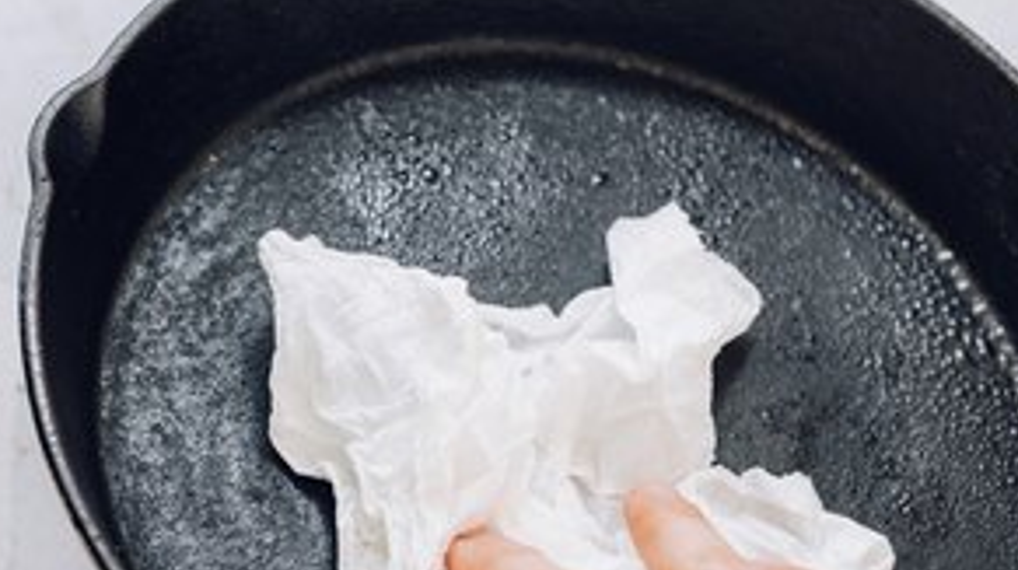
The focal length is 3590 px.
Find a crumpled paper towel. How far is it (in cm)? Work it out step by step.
Position in the image: (519, 459)
Edges: (274, 417), (890, 550)
Size in pixels = sqrt((890 - 274)^2 + (550 - 417)^2) = 630 px
Actual size: about 16.4 cm
Distance = focal length * actual size / size in pixels = 3590 * 16.4 / 630 = 93.5 cm
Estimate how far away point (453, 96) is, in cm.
102.3
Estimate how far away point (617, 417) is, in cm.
93.9
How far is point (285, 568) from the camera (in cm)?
95.6
